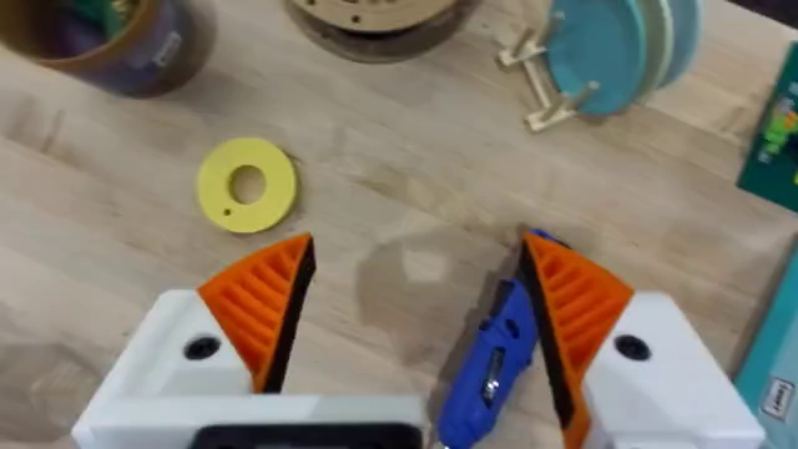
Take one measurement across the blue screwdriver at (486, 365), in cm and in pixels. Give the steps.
Real size ~ 4.5 cm
Opposite edges: (467, 356), (515, 379)
Size in the image = sqrt((515 - 467)**2 + (379 - 356)**2) = 53 px
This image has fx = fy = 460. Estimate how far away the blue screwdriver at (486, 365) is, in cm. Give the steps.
Distance from the camera = focal length * real size / size in the image = 460 * 4.5 / 53 = 39.1 cm
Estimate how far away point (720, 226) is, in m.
0.445
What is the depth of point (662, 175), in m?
0.447
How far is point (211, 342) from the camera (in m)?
0.128
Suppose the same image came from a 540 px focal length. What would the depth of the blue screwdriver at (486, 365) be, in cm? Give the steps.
Distance from the camera = focal length * real size / size in the image = 540 * 4.5 / 53 = 45.8 cm
